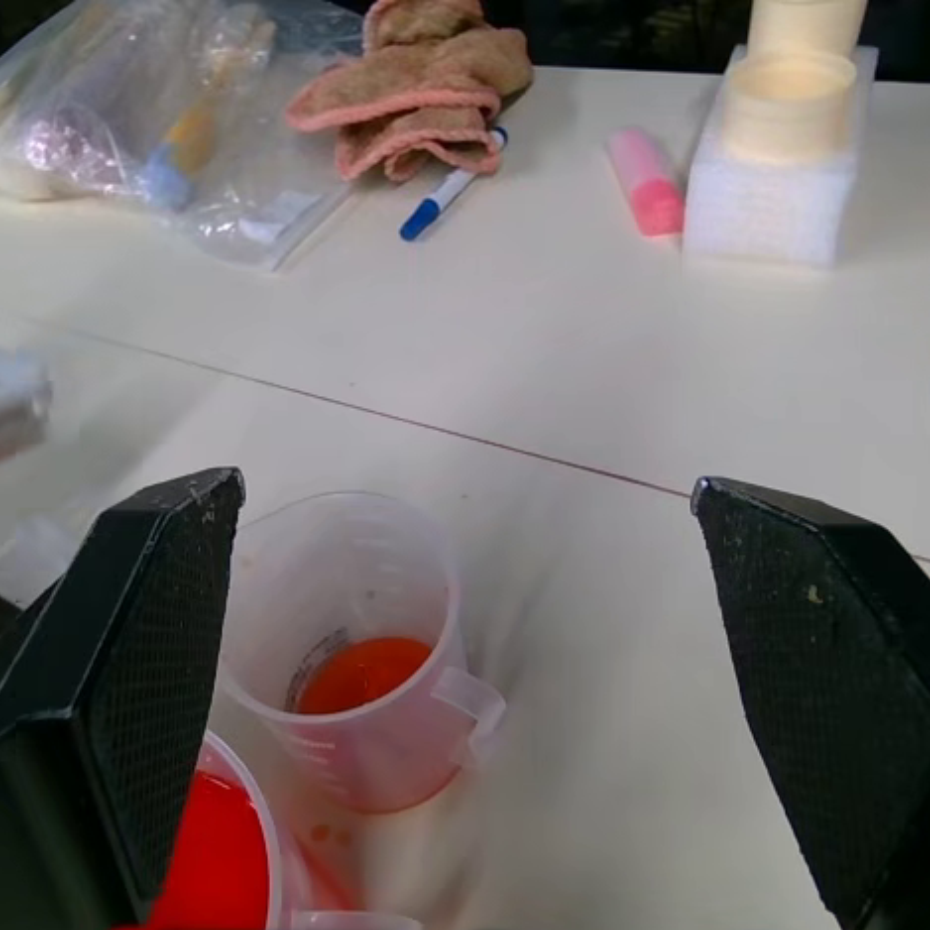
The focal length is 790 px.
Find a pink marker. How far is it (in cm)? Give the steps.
Location: (645, 177)
Edge pixels: (625, 191), (671, 172)
Size in the image = sqrt((671 - 625)^2 + (191 - 172)^2) = 50 px
Physical size ≈ 2.8 cm
Depth = focal length * physical size / size in the image = 790 * 2.8 / 50 = 44.2 cm
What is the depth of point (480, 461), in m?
0.378
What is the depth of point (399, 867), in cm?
26.3
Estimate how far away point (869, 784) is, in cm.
6.6
